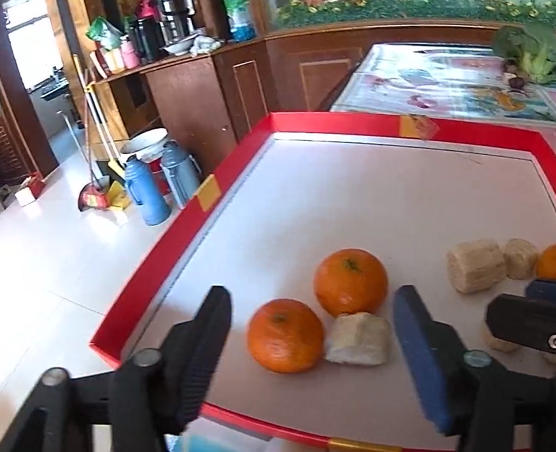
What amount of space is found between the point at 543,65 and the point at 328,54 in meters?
1.016

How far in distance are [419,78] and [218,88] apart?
1070 millimetres

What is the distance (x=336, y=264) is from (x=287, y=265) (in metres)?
0.051

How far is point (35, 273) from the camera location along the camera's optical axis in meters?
1.550

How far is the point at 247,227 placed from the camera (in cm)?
22.4

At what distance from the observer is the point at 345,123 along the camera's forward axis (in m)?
0.285

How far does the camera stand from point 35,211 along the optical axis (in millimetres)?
2204

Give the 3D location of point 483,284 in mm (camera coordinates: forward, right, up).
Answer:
(141, 99, -30)

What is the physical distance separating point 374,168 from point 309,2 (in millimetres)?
1258

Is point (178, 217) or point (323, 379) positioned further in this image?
point (178, 217)

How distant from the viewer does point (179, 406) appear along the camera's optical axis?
0.214 feet

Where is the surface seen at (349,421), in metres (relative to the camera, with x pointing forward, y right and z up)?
(0.119, 0.027, -0.081)

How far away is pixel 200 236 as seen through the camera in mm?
220

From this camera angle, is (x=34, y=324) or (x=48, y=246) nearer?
(x=34, y=324)

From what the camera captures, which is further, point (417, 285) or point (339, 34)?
point (339, 34)

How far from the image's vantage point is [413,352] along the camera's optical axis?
0.278 feet

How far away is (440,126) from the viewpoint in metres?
0.252

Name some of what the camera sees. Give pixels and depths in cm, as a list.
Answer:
- red-rimmed white tray (183, 226): 20.6 cm
- leafy green vegetable (531, 53): 34.3 cm
